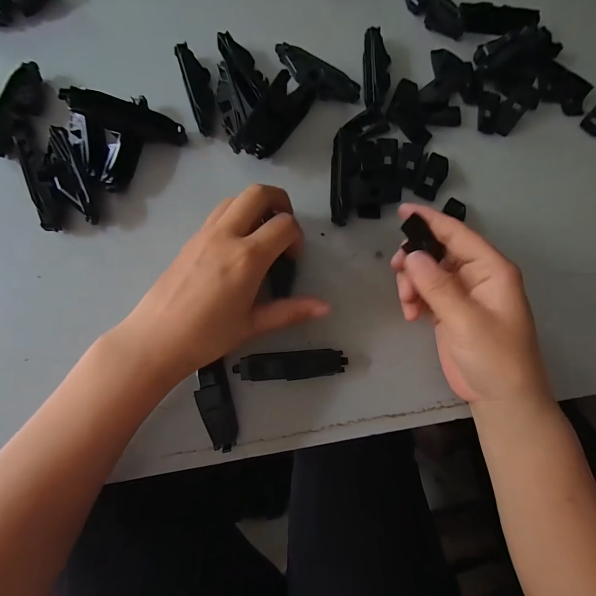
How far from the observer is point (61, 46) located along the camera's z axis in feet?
0.87

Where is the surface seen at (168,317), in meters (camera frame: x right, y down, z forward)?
(-0.073, 0.011, 0.176)

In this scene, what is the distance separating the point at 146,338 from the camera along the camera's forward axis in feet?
0.57

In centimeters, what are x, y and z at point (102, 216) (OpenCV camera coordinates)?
(-15.0, -6.2, 23.9)

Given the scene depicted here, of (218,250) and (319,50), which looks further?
(319,50)

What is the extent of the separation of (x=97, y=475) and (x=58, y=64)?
32.2cm

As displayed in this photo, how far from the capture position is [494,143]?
279 mm

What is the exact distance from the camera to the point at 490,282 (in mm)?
188

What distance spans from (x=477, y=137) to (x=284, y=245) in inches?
8.43

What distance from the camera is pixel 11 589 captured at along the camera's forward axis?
14.8 cm

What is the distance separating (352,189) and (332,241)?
4.7cm

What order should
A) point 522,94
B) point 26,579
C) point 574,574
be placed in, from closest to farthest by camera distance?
point 26,579
point 574,574
point 522,94

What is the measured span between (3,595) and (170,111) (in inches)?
12.46

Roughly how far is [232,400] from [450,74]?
33.4 cm

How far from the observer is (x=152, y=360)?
168 mm

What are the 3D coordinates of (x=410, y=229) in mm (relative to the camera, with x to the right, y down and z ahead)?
(75, -46, 209)

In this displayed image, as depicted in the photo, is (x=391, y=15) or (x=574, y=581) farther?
(x=391, y=15)

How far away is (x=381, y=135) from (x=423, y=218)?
4.09 inches

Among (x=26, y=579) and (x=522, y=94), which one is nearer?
(x=26, y=579)

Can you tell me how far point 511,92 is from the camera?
27.8cm

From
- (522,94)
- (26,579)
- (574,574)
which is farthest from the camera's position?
(522,94)

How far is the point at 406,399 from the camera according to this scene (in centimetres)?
23.7

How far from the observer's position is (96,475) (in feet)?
0.58
